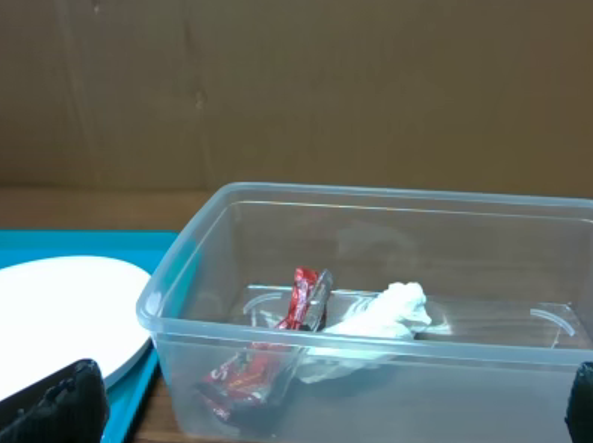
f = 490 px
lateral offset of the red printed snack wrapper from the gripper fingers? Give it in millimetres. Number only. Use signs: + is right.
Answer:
-52
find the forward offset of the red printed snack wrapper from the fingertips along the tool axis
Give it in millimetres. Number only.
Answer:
133
